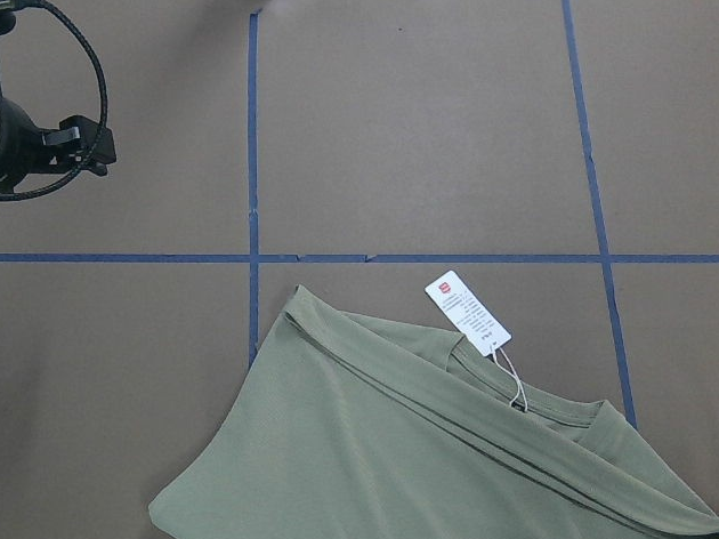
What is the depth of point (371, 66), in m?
0.99
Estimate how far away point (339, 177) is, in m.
0.94
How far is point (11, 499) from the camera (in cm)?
79.8
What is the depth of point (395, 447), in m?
0.82
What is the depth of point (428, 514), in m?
0.79
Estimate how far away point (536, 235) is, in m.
0.91
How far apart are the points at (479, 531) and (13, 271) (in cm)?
57.2
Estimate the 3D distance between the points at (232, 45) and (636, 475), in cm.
68.9
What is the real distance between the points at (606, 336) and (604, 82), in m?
0.34
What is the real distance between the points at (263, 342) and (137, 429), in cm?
16.1
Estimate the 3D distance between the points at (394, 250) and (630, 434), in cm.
31.6
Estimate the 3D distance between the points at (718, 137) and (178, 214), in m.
0.66
